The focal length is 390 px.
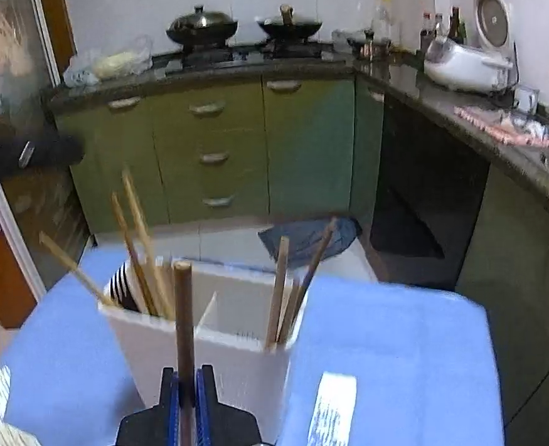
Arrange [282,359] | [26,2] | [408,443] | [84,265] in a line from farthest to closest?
[26,2]
[84,265]
[408,443]
[282,359]

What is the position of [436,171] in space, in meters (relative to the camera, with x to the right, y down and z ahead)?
(0.480, -0.163, 1.064)

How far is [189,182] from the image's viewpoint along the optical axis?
169.4cm

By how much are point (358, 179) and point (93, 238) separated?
1.333 meters

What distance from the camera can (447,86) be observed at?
1244mm

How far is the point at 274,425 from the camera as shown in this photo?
28.6 centimetres

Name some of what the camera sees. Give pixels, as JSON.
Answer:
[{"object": "white utensil holder", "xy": [216, 358]}]

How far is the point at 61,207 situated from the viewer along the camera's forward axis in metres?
1.468

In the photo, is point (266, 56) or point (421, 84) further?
point (266, 56)

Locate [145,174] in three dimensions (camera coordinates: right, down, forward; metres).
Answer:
(-0.558, -0.226, 1.634)

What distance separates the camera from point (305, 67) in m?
1.498

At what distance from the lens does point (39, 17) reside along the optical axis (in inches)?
52.06

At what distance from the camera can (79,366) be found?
0.380 meters

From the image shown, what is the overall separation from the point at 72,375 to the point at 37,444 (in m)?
0.095

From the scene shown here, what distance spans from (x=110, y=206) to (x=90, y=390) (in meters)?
1.469

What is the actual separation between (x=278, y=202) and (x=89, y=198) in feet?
2.904

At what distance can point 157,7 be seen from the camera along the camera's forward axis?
170.7cm

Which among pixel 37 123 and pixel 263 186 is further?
pixel 263 186
